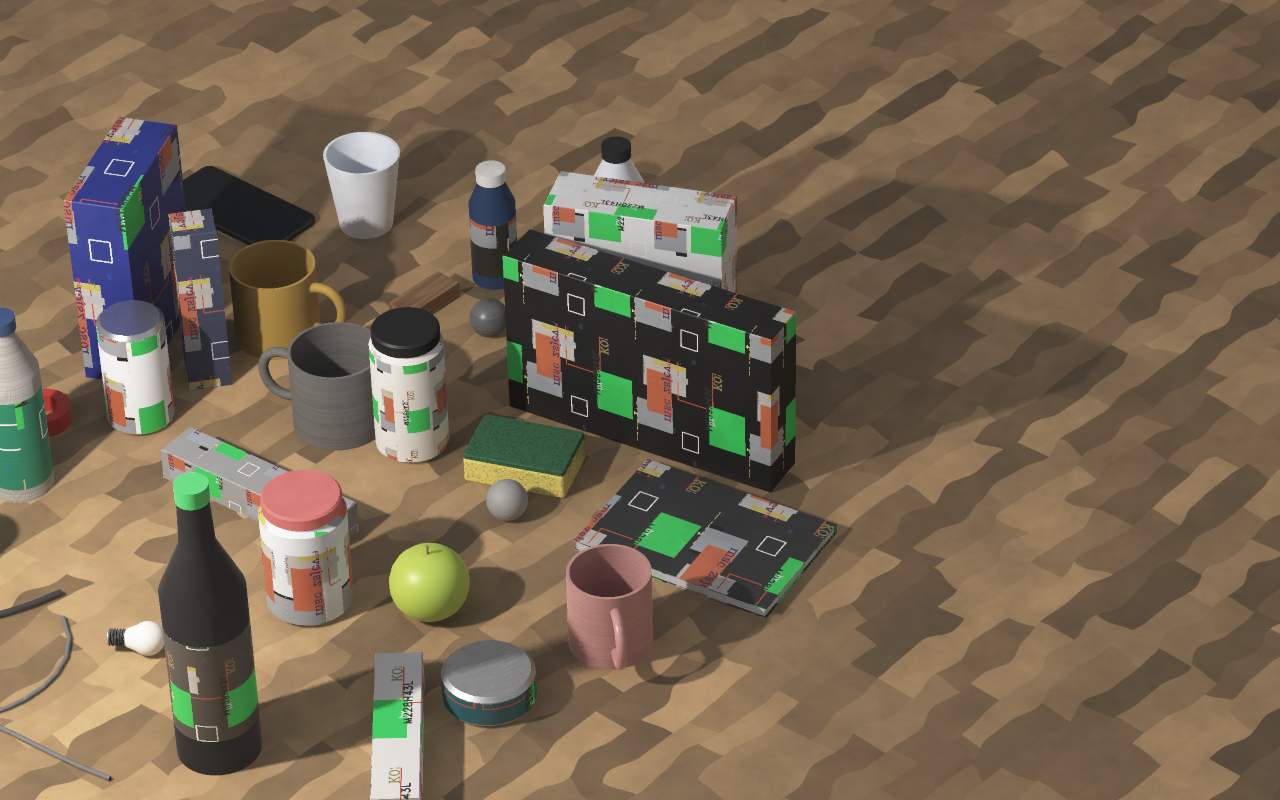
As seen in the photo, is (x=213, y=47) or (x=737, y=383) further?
(x=213, y=47)

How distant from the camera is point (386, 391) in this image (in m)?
3.848

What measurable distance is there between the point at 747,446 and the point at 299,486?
1.462ft

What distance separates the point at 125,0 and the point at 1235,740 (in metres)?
1.678

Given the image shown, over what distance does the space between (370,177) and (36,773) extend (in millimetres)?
842

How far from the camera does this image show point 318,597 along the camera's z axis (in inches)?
145.24

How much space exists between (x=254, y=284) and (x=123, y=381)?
22.8 cm

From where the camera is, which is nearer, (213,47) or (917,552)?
(917,552)

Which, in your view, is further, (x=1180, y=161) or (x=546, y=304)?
(x=1180, y=161)

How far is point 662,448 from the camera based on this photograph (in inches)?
153.37

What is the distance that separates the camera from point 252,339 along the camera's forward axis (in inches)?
158.62

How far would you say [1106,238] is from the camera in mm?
4177

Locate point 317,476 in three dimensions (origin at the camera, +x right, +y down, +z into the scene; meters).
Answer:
(-0.295, 0.070, 3.683)

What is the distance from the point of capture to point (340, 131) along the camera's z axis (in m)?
4.358

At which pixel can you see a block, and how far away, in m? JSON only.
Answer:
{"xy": [429, 294], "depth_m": 4.089}

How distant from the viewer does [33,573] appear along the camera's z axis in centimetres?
378.1

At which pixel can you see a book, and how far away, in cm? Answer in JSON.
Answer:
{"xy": [710, 537], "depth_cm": 378.8}

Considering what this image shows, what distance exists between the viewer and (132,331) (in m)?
3.874

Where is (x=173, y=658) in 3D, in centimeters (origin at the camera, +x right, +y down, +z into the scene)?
(-40.4, 22.4, 349.0)
